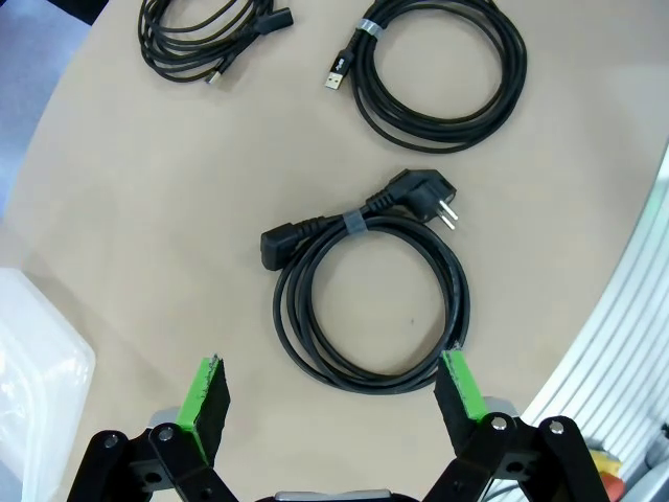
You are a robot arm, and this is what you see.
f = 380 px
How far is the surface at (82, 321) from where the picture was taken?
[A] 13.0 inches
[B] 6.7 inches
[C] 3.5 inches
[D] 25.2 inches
[A] 13.0 inches
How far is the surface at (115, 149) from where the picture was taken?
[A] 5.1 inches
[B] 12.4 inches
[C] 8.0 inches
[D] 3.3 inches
[B] 12.4 inches
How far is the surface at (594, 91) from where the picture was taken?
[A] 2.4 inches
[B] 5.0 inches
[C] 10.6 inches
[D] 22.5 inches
[C] 10.6 inches
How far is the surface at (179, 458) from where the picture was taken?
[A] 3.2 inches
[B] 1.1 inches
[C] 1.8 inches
[A] 3.2 inches
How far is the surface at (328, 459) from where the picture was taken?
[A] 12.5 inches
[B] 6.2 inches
[A] 12.5 inches
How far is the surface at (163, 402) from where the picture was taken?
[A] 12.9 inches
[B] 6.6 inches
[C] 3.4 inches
[A] 12.9 inches
